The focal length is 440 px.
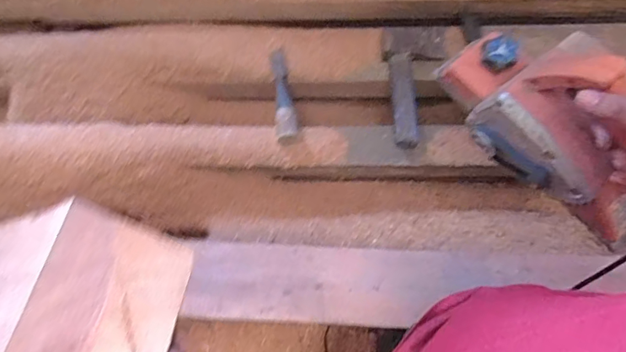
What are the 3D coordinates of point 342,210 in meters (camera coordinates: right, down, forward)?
(0.056, 0.067, 0.858)

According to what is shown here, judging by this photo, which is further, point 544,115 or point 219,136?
point 219,136

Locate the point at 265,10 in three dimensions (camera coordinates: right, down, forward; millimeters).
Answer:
(-92, -318, 850)

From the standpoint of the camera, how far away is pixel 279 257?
76.4cm

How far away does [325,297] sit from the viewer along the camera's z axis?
0.73 m

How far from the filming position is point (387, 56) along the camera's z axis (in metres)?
0.82

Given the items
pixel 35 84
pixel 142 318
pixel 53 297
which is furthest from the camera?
pixel 35 84

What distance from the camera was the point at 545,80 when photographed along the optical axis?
42.9 centimetres

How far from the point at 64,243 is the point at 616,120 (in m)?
0.41

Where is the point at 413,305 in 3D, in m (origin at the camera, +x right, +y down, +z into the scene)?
(0.162, 0.210, 0.719)

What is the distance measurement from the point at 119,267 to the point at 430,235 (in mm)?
653

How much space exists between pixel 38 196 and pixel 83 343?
75.5 centimetres

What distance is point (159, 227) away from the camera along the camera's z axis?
866 millimetres

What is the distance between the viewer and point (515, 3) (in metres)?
0.80

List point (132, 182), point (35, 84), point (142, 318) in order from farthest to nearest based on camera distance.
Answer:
1. point (35, 84)
2. point (132, 182)
3. point (142, 318)

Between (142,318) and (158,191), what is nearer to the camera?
(142,318)

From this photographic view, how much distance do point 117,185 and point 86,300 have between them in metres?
0.66

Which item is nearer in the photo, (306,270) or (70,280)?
(70,280)

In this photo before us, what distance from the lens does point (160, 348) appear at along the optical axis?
224 millimetres

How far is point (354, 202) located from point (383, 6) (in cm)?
37.1

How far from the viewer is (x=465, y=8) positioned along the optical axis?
816 mm

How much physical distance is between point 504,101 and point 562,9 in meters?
0.50

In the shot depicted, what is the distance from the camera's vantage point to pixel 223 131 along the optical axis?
78.1cm
